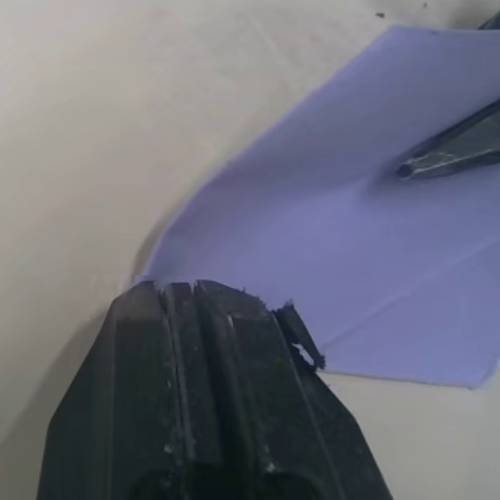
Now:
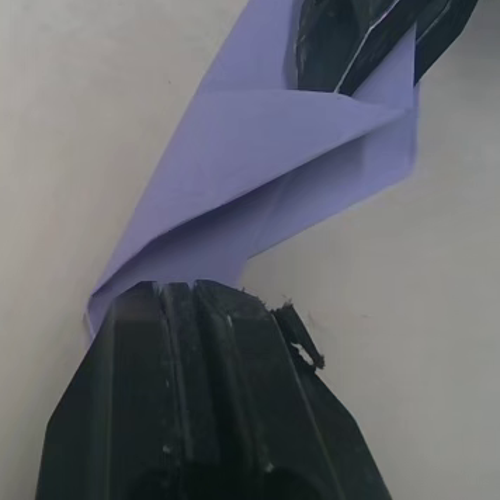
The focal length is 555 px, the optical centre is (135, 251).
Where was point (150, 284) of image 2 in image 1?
on the gripper
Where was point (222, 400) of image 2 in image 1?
on the gripper
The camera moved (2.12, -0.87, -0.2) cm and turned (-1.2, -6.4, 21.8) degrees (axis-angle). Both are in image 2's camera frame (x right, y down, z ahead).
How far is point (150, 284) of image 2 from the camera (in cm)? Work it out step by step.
In image 1: it moves with the camera, so can't triangulate
Depth by eye ≈ 8.7 cm
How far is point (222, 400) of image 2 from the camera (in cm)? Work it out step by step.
In image 1: it moves with the camera, so can't triangulate
Depth by eye ≈ 6.2 cm
